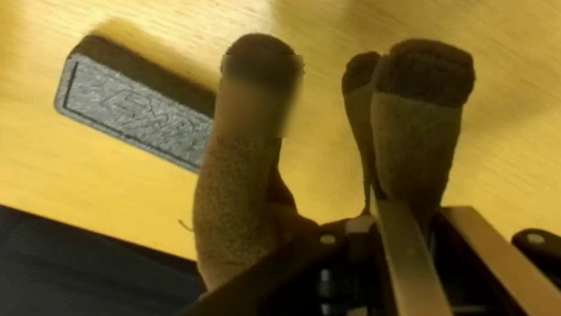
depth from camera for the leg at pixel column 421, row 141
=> The depth is 124 mm.
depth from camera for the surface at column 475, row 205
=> The depth is 345 mm.
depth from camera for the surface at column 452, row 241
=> The depth is 126 mm.
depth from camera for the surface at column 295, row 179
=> The depth is 347 mm.
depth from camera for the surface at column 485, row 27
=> The depth is 255 mm.
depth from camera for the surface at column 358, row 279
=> The depth is 119 mm.
